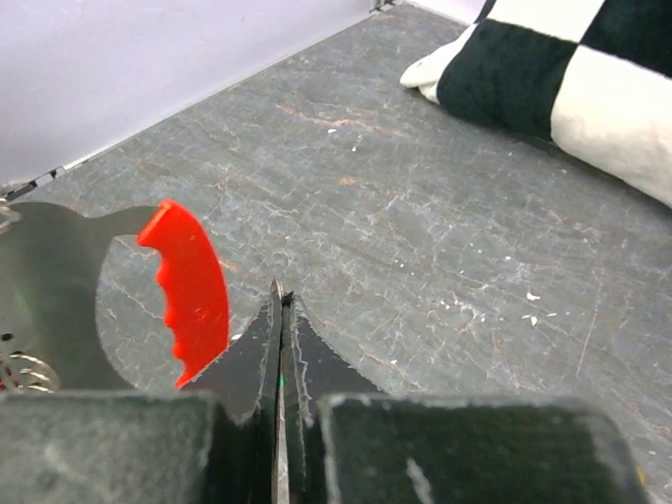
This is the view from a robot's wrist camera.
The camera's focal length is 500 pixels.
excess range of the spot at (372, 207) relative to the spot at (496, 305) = 0.085m
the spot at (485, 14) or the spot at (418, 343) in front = the spot at (418, 343)
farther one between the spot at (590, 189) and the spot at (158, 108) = the spot at (158, 108)
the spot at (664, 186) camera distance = 0.473m
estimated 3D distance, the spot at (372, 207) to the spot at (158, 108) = 0.406m
